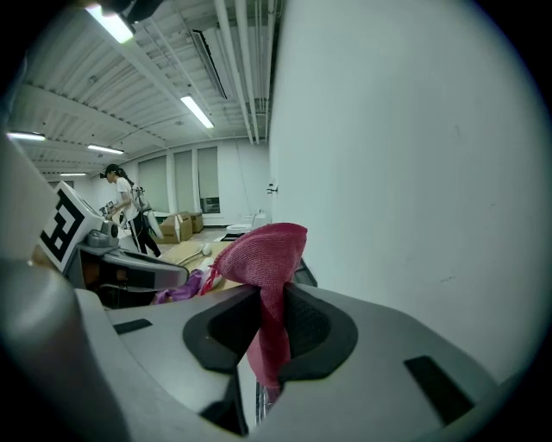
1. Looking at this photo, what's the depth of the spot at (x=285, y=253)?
0.10 m
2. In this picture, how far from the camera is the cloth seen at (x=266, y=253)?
0.10 m
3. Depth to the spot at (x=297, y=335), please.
0.07 m
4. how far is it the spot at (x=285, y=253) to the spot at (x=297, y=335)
0.06 m
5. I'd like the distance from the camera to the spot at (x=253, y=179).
3.76 m
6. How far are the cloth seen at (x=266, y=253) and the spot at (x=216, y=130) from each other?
4.27 m
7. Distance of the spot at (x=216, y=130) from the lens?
3.14 m
